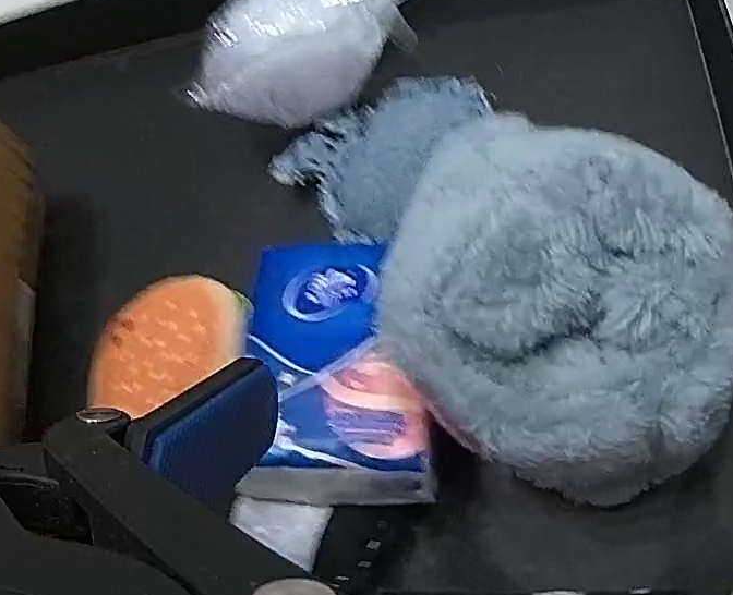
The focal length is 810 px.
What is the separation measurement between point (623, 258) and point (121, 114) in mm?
209

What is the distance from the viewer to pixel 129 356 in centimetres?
21.1

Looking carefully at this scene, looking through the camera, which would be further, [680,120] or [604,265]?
[680,120]

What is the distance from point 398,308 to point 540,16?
138 millimetres

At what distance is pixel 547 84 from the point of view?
0.794 ft

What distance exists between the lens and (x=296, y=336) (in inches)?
7.89

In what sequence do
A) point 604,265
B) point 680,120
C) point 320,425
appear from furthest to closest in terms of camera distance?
point 680,120
point 320,425
point 604,265

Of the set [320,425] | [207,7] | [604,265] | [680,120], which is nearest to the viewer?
[604,265]

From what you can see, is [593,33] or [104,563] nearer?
[104,563]

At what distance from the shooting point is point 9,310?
24.1cm

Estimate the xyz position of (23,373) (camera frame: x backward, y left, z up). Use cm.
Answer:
(-24.9, 11.2, -2.7)

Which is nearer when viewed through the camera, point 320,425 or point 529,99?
point 320,425

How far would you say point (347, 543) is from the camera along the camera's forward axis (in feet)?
0.626

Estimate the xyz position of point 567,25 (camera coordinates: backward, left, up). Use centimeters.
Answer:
(-24.9, -6.5, 8.9)

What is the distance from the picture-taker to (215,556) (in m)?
0.069

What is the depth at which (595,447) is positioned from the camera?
5.94 inches

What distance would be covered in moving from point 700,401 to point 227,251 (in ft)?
0.502

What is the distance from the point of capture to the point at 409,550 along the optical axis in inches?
7.78

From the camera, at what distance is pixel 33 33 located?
0.299m

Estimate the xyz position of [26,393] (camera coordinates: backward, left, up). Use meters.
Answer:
(-0.253, 0.113, -0.035)

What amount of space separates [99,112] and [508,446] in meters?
0.216

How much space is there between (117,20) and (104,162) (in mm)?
57

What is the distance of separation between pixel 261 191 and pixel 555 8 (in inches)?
4.51
